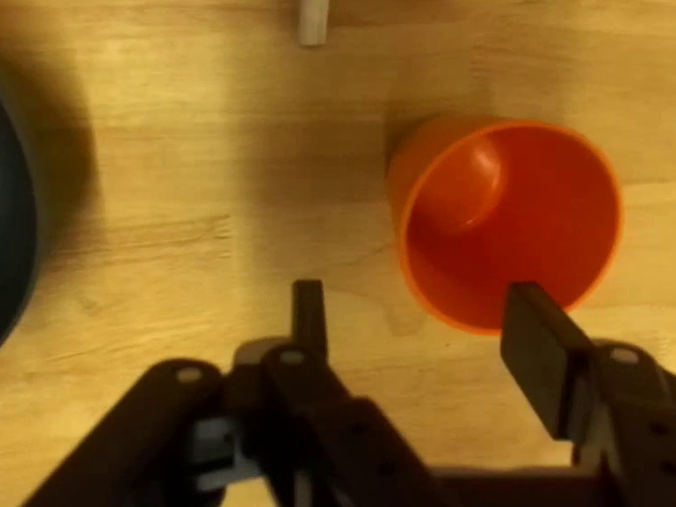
depth at pixel (192, 171): 29.3 cm
pixel (287, 174) distance from lens: 29.8 cm
pixel (178, 218) depth: 30.0 cm
depth at pixel (382, 368): 33.9 cm
closer to viewer pixel (490, 324) vs pixel (284, 181): pixel (490, 324)
pixel (89, 162) observed depth: 28.6 cm
d(pixel (284, 181), pixel (192, 171)): 4.2 cm
